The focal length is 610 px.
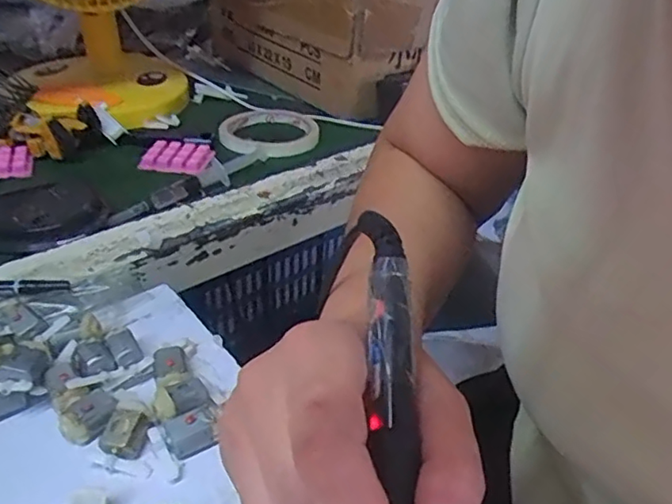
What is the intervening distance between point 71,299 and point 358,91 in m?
0.38

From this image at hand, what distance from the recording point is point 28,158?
565mm

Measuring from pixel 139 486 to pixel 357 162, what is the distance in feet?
1.14

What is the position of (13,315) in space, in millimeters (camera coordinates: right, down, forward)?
(-187, 37, 354)

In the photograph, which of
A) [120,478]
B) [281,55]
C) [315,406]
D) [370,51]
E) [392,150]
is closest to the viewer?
[315,406]

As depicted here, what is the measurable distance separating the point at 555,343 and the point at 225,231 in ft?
0.95

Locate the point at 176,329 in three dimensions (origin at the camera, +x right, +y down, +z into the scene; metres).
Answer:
(-0.101, 0.049, 0.385)

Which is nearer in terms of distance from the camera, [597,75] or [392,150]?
[597,75]

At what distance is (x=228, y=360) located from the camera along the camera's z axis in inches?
14.49

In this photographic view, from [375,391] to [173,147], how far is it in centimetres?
43.8

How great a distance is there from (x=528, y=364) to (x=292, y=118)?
1.483 ft

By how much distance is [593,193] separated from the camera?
0.23 m

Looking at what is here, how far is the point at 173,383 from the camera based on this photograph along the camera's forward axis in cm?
33.3

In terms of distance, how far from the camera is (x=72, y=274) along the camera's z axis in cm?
40.3

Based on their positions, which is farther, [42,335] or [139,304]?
[139,304]

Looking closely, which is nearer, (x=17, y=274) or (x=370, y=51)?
(x=17, y=274)

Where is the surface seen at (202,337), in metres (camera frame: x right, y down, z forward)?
(-0.083, 0.053, 0.380)

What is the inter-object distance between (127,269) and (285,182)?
0.16 m

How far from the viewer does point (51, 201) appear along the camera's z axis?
1.526 ft

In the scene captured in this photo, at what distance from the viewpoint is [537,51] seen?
25.0 centimetres

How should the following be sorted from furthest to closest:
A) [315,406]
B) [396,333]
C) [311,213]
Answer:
[311,213] → [396,333] → [315,406]

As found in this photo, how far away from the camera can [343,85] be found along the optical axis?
64.3 centimetres

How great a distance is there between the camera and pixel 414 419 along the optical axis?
19.6 cm
